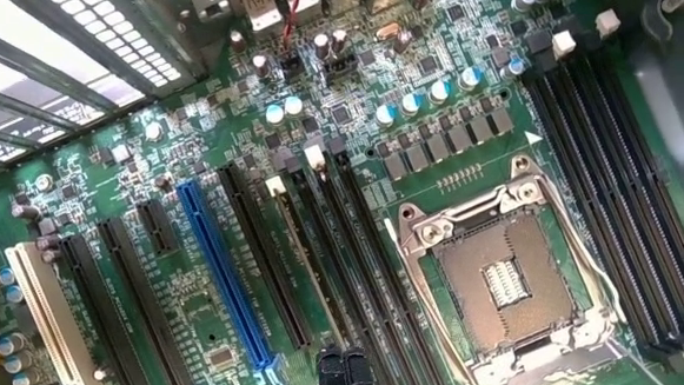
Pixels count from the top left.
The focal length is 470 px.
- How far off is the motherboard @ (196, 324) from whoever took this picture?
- About 21.8 cm from the camera.
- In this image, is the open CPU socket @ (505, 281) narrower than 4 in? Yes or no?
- yes
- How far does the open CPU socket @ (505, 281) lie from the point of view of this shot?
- It's about 21.0 cm away.
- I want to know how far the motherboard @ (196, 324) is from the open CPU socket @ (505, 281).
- Roughly 14.4 cm in a straight line.
